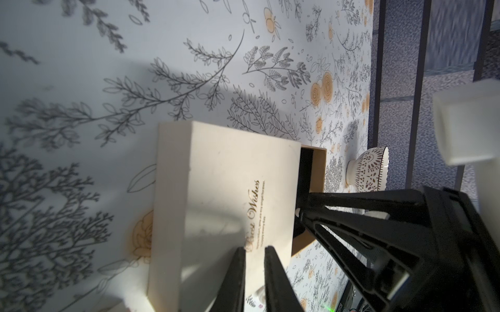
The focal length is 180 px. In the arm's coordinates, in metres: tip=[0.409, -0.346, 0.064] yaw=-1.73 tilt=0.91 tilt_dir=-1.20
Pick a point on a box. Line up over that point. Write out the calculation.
Box: pixel (228, 172)
Going straight down, the gripper lands at: (247, 251)
Error right in the image ≈ -0.015 m
Error up in the image ≈ 0.043 m
Image right, in the arm's axes = (cos(yaw), sin(yaw)) = (cos(-1.73), sin(-1.73)) = (-0.159, -0.987)
Image up, in the arm's axes = (-sin(yaw), cos(yaw)) = (0.987, -0.159)
Move = error right × image right + error up × image up = -0.015 × (-0.159, -0.987) + 0.043 × (0.987, -0.159) = (0.045, 0.008) m
Target = tip + move = (0.409, -0.346) + (0.045, 0.008) = (0.454, -0.338) m
Distance to move = √(0.045² + 0.008²) = 0.046 m
Lined up to begin with (within 0.02 m)? 0.046 ≥ 0.02, so no
